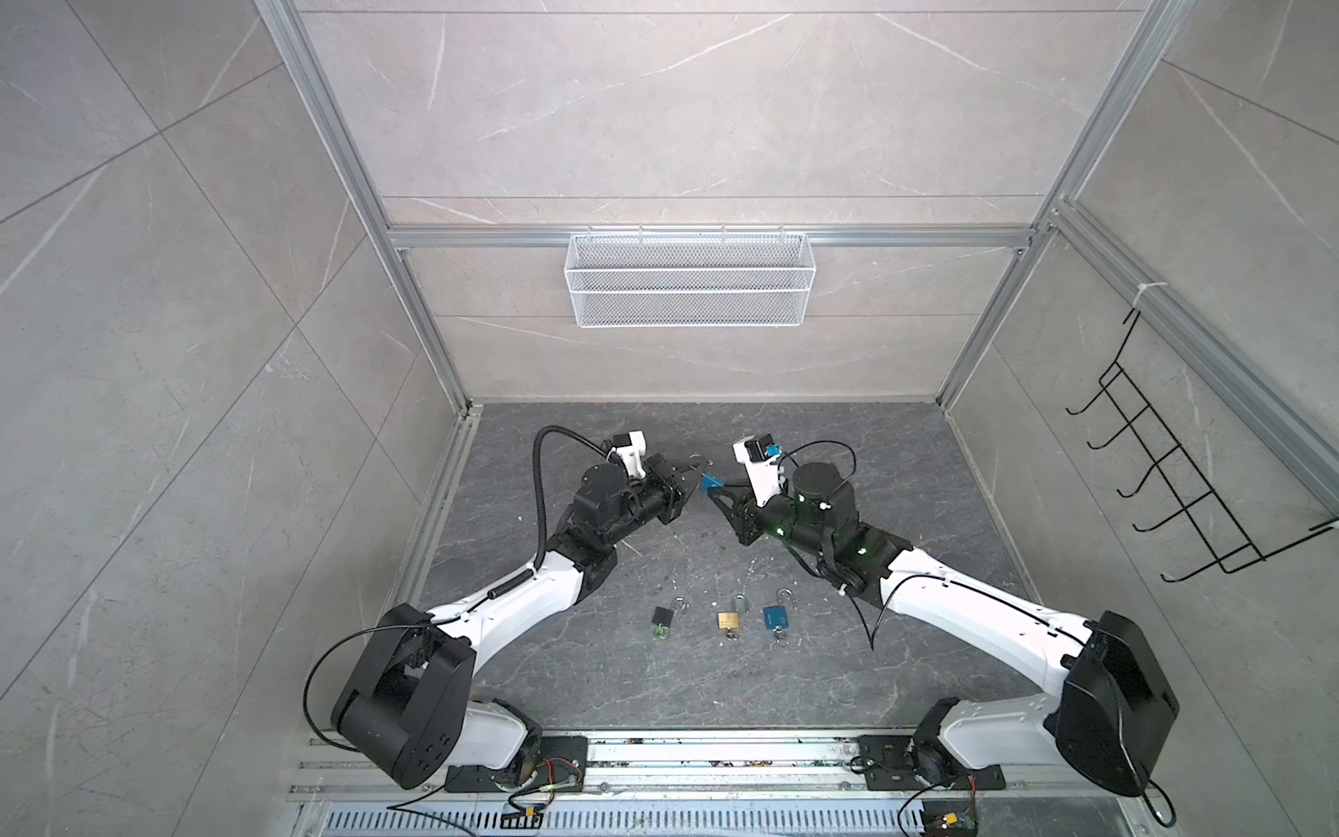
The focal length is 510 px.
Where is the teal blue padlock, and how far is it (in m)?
(775, 615), 0.894 m
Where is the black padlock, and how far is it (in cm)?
(662, 617), 88.6 cm
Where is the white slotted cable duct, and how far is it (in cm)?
(334, 819), 71.1 cm
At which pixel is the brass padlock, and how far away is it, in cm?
(730, 619), 89.2 cm
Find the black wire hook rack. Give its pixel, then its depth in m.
(1231, 549), 0.594 m
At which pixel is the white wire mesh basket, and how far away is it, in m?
(607, 289), 0.956 m
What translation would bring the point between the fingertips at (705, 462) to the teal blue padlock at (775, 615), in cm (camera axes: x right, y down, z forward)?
12.9, 27.4, 10.9
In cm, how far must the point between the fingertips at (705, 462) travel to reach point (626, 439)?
12.6
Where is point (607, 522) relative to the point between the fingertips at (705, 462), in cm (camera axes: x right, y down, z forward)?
-13.2, 7.2, -13.6
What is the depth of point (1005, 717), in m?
0.56
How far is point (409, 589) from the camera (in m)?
0.95
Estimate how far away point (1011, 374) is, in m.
1.05
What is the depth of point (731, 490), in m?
0.72
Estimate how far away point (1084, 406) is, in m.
0.83
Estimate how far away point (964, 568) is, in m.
0.96
